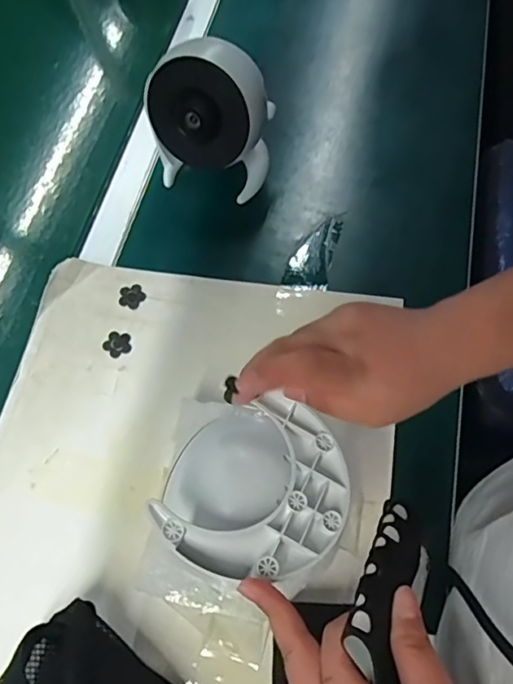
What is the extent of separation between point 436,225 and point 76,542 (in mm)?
441

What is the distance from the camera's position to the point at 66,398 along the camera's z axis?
0.487 meters

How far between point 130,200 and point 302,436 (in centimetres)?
36.9

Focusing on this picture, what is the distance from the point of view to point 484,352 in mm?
308

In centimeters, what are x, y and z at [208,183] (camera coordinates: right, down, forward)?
(-5.2, -17.4, 58.9)

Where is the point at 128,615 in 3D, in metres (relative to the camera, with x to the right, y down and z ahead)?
(-0.097, 0.207, 0.408)

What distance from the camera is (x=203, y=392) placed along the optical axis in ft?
1.599

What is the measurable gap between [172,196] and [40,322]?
0.196 metres

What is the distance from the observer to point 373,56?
2.198 ft

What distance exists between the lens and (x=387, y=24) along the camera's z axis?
0.698m

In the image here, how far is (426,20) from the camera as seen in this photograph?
70.5cm

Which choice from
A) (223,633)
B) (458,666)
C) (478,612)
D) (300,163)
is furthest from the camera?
(300,163)

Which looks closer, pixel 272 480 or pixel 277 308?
pixel 272 480

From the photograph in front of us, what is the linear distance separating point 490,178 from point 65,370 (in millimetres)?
632

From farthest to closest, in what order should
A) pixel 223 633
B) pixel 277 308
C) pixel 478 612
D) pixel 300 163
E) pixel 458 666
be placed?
pixel 300 163
pixel 277 308
pixel 223 633
pixel 458 666
pixel 478 612

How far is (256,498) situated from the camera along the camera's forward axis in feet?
1.093

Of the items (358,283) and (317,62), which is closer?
(358,283)

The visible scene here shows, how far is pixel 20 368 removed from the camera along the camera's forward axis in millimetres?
505

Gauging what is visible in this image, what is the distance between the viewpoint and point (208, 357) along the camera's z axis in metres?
0.502

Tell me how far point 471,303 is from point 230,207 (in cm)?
32.7

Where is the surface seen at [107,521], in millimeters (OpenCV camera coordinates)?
(-121, 146, 436)

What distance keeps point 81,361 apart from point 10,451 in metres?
0.099

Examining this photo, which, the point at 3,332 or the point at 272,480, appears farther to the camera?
the point at 3,332
